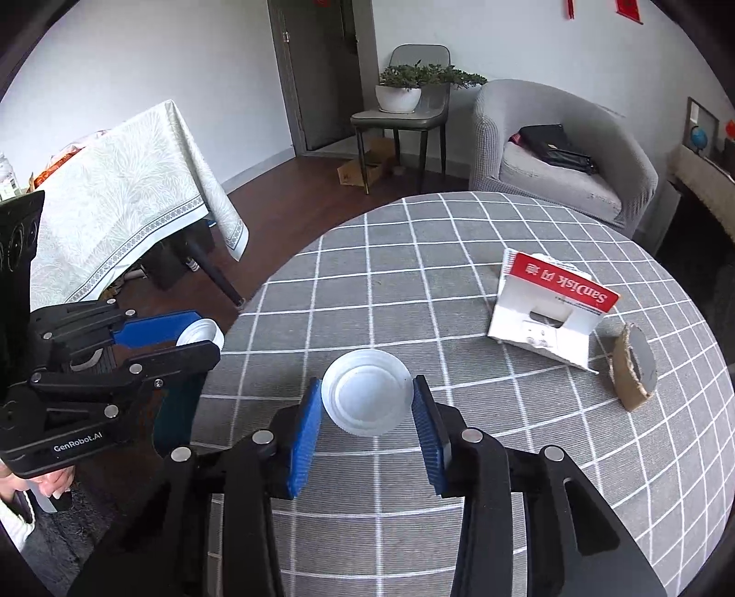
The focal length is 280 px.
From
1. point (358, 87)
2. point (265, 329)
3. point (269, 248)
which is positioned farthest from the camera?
point (358, 87)

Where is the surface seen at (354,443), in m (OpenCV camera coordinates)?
(-0.006, 0.067, 0.131)

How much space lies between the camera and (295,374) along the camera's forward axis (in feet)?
0.53

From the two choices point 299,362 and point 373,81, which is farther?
point 373,81

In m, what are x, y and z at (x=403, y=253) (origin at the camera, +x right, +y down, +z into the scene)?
(0.030, -0.046, 0.224)

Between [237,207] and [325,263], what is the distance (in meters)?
1.64

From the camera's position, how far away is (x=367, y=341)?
17.2 cm

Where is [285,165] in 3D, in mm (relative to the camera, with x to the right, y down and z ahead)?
(-640, -1149, 1980)

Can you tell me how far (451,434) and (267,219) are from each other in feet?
4.88

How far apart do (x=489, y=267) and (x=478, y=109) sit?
80.8cm

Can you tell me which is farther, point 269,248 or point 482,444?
point 269,248

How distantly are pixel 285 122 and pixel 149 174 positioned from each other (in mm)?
1929

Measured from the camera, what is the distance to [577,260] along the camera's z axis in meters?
0.21

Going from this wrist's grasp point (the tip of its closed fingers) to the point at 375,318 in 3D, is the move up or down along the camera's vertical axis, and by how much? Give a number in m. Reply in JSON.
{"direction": "up", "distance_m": 0.030}

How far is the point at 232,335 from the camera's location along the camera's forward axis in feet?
0.60

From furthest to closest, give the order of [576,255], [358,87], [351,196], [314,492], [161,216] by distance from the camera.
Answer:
[358,87] → [351,196] → [161,216] → [576,255] → [314,492]

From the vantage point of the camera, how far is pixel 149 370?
0.10 metres

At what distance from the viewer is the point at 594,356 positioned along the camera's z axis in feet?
0.47

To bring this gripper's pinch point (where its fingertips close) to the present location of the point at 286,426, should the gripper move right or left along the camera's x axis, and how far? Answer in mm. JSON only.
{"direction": "left", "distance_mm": 28}

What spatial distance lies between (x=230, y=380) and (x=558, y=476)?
0.572 ft

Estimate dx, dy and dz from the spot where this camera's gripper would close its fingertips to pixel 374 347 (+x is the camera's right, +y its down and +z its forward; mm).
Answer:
(4, -14, 39)

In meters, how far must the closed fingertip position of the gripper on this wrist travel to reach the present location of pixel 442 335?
0.06

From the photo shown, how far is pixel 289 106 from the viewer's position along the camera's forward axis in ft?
5.85

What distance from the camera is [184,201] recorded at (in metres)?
0.47

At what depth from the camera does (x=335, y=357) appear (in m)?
0.17

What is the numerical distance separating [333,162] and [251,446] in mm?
2136

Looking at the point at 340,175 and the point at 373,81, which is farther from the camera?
the point at 373,81
